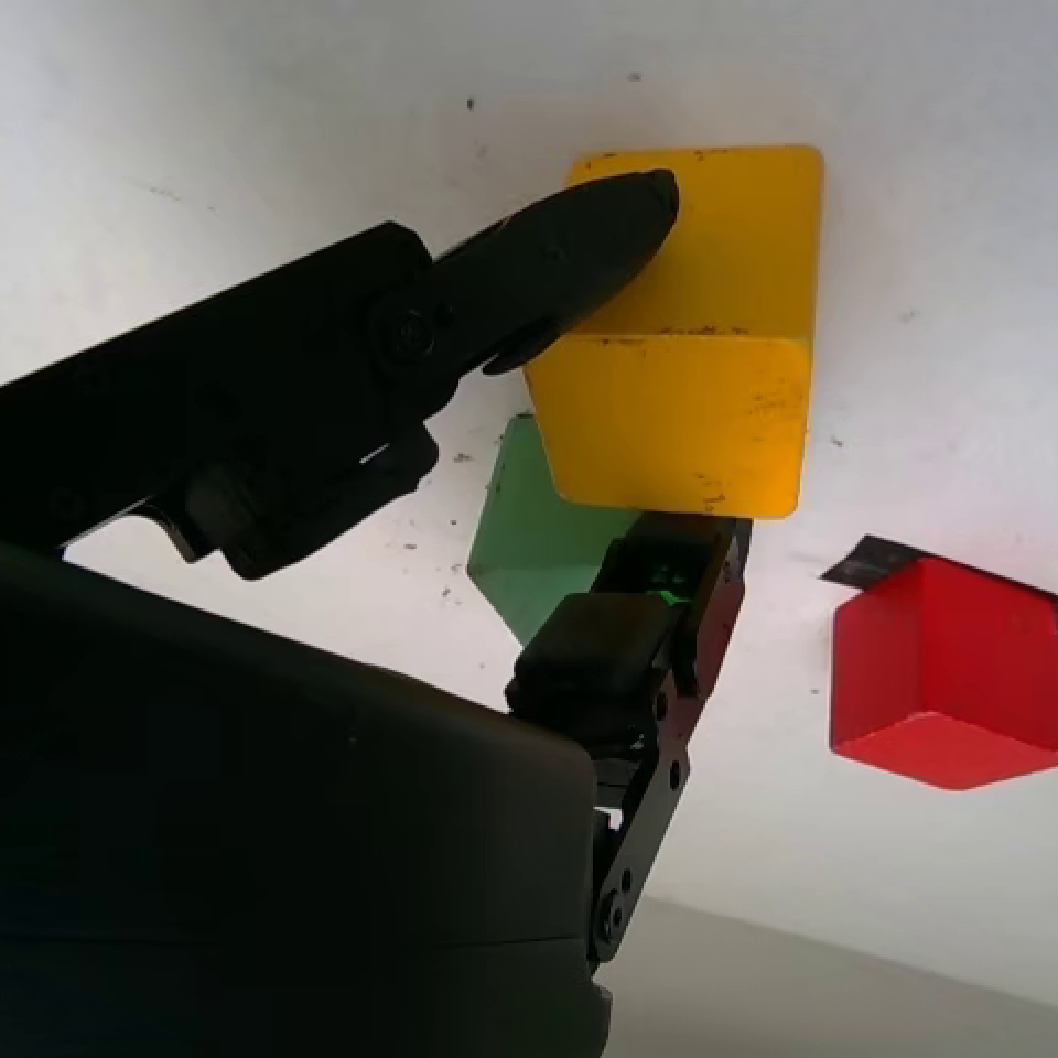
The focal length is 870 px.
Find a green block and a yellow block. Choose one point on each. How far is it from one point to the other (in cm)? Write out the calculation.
Green block: pixel (538, 552), depth ≈ 20.5 cm
Yellow block: pixel (677, 375), depth ≈ 14.2 cm
Offset in the image plane ≈ 3.7 cm
Depth offset = 20.5 − 14.2 = 6.3 cm
Distance = √(offset in the image plane² + depth offset²) = √(3.7² + 6.3²) = 7.3 cm
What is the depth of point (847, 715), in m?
0.26
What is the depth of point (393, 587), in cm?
34.6
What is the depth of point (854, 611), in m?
0.28
